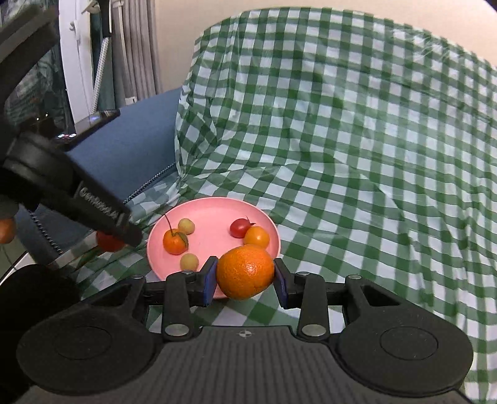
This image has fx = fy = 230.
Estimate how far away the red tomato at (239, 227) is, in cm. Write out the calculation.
Real size: about 3.7 cm
Edge pixels: (233, 236), (247, 218)
Size in the image = sqrt((247 - 233)^2 + (236 - 218)^2) = 23 px
Distance = focal length * real size / size in the image = 230 * 3.7 / 23 = 37.0 cm
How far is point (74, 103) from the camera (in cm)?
79.2
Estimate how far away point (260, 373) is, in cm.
4.2
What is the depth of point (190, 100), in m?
0.53
